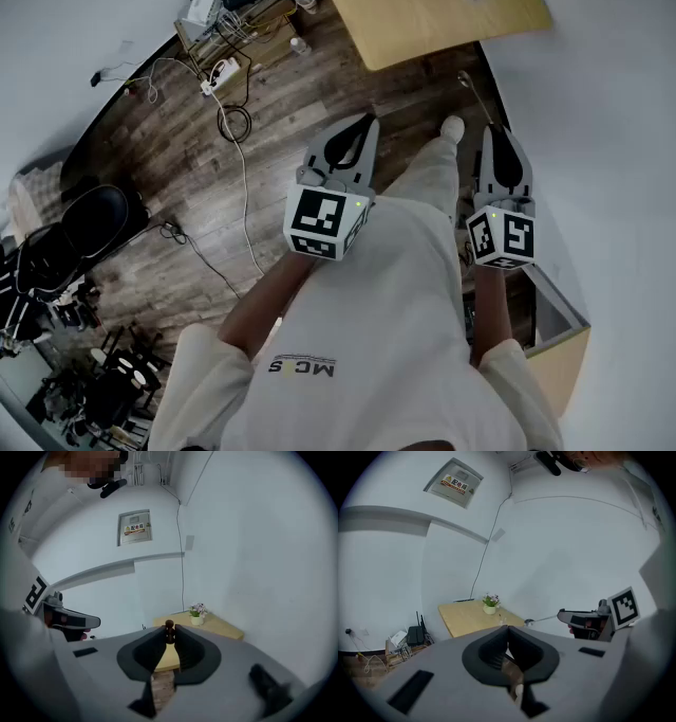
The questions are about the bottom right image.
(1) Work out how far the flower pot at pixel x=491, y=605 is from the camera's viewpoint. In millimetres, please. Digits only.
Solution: 726
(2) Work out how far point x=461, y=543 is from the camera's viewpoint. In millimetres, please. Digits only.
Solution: 735
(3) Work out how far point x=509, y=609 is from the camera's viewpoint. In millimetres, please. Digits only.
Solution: 916
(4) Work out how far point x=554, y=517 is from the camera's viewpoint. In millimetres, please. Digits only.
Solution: 614
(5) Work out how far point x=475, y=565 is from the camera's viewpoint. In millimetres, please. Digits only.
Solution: 985
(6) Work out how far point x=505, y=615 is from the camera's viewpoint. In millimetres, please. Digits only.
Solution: 808
